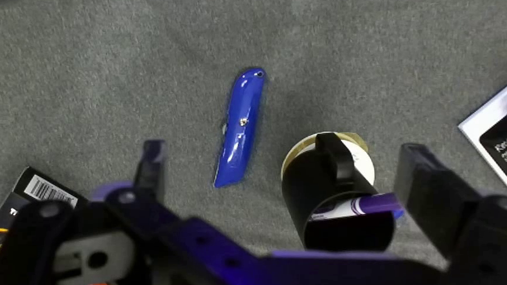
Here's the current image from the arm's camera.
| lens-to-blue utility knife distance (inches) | 18.0 |
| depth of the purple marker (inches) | 14.3 |
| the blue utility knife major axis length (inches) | 5.2 |
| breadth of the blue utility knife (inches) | 1.3 |
